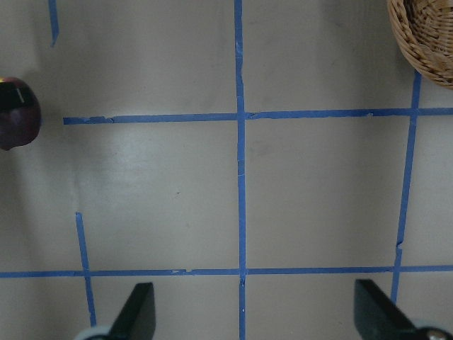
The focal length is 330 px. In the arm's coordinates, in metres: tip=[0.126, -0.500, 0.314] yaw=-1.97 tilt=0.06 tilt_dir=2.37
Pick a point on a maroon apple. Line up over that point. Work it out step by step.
Maroon apple: at (19, 105)
Going straight down, the gripper lands at: (241, 172)
Error right in the image ≈ -0.259 m
Error up in the image ≈ 0.098 m
Image right, in the arm's axes = (cos(yaw), sin(yaw)) = (cos(-1.97), sin(-1.97)) = (-0.389, -0.921)
Image up, in the arm's axes = (-sin(yaw), cos(yaw)) = (0.921, -0.389)
Move = error right × image right + error up × image up = -0.259 × (-0.389, -0.921) + 0.098 × (0.921, -0.389) = (0.191, 0.200) m
Goal = tip + move = (0.126, -0.500) + (0.191, 0.200) = (0.317, -0.300) m
Distance to move = √(0.191² + 0.200²) = 0.277 m
Lined up to begin with (within 0.02 m)? 0.277 ≥ 0.02, so no
